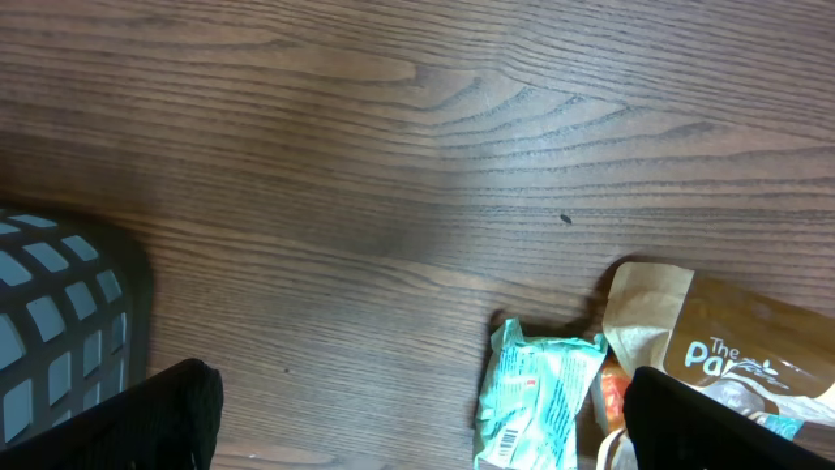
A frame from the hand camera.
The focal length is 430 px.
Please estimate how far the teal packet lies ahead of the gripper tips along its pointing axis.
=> 5.2 inches
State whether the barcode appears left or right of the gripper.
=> Right
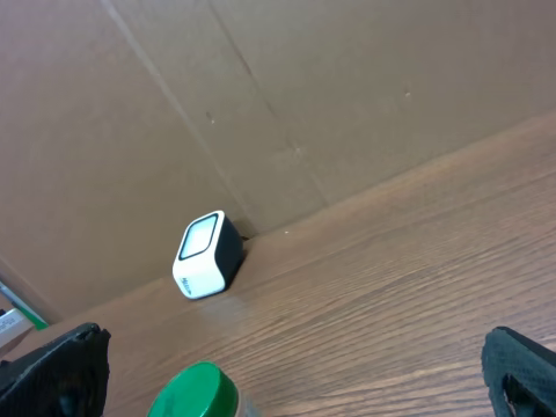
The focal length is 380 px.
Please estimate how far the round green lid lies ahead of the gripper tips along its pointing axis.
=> 4.7 inches
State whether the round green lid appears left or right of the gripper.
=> Left
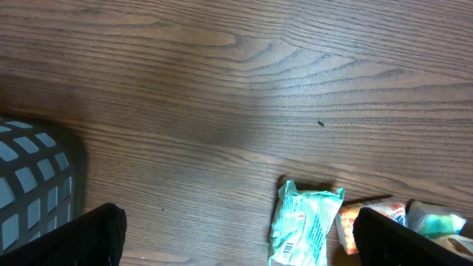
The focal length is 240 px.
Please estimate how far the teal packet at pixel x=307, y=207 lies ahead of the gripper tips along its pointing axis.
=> 5.2 inches
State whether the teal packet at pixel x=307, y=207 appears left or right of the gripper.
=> Right
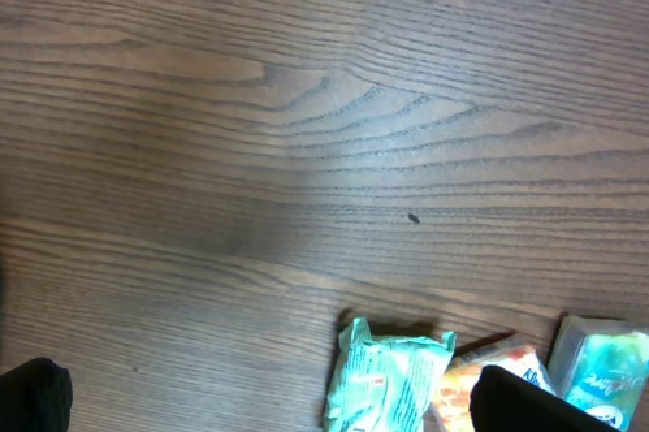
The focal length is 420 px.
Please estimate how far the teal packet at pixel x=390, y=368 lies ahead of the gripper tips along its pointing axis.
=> 5.3 inches
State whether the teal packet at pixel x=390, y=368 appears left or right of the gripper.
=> Right
